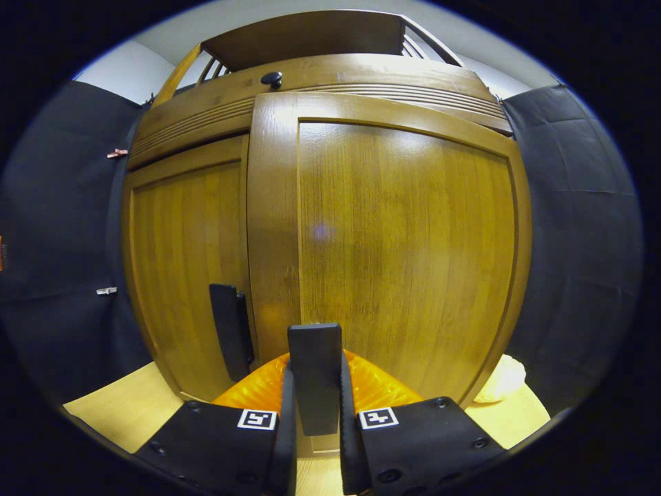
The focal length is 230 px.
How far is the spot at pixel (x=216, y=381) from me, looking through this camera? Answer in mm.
258
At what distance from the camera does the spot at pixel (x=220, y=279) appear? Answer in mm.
218
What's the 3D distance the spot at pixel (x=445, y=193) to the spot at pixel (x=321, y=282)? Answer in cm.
13.2
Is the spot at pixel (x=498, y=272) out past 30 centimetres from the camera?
No.
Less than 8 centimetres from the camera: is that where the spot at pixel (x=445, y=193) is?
No.
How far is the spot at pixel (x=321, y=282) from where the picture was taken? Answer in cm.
16.4
